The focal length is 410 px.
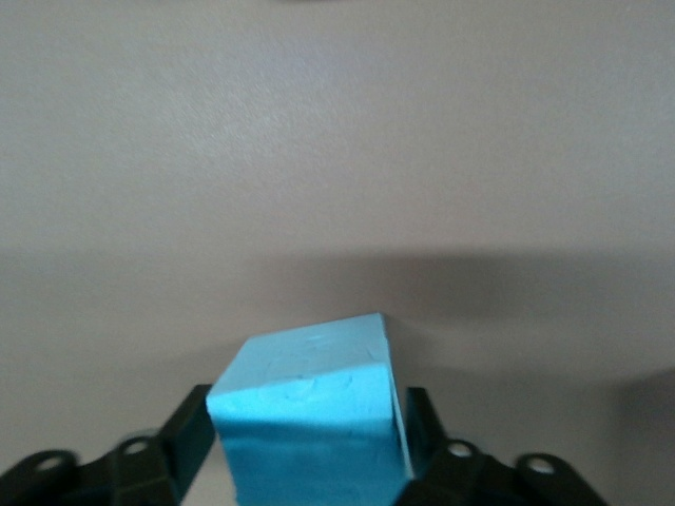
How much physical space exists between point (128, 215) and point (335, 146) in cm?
10.2

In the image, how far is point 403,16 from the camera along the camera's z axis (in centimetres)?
17.0

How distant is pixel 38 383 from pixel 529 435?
24.2 centimetres

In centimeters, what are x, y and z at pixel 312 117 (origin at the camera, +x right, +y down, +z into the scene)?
(-1.2, -6.0, 17.8)

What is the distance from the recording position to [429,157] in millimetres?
177

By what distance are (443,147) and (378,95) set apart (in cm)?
3.6

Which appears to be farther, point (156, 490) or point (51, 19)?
point (51, 19)

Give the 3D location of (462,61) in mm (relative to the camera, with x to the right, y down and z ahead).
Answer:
(52, -82, 171)

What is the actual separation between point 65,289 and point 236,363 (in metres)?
0.102

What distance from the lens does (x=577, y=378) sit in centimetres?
18.6

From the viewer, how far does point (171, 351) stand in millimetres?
196

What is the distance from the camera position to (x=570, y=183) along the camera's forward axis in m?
0.175

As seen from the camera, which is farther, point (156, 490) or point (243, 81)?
point (243, 81)

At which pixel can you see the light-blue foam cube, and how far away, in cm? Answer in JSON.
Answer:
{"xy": [312, 421], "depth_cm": 13.2}

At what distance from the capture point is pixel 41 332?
0.199 m

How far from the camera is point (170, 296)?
0.632ft

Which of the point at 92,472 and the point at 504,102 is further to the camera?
the point at 504,102

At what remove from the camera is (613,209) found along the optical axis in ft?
0.575
